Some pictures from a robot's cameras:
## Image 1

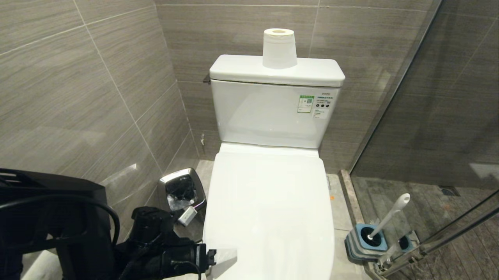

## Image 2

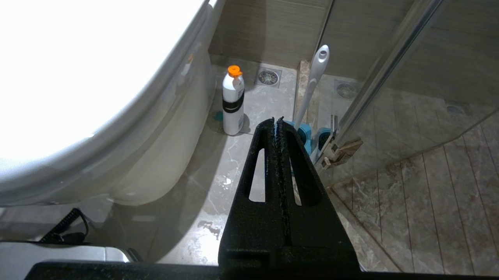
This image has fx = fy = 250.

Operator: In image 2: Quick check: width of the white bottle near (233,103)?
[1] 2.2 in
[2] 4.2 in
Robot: 1
